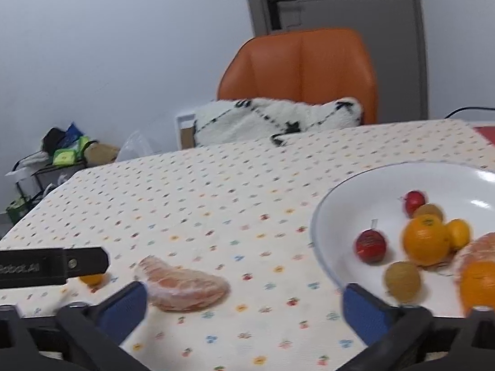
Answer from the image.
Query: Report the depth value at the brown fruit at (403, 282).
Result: 19 centimetres
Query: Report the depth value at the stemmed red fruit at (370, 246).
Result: 23 centimetres
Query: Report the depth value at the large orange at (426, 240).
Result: 21 centimetres
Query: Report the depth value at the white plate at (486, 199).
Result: 25 centimetres
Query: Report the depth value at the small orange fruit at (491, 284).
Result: 15 centimetres
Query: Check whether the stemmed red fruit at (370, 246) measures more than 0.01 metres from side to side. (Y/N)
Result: Y
